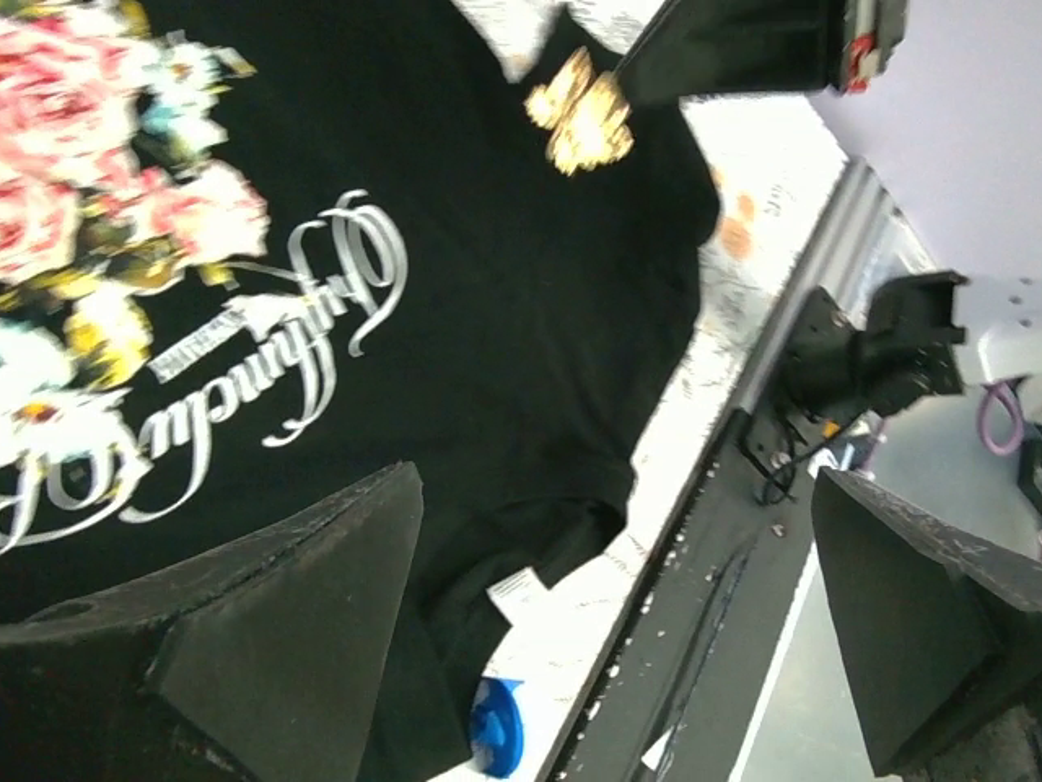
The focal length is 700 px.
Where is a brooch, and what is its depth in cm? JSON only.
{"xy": [582, 111], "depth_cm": 28.2}
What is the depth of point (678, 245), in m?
0.505
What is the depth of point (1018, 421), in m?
0.858
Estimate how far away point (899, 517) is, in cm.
11.0
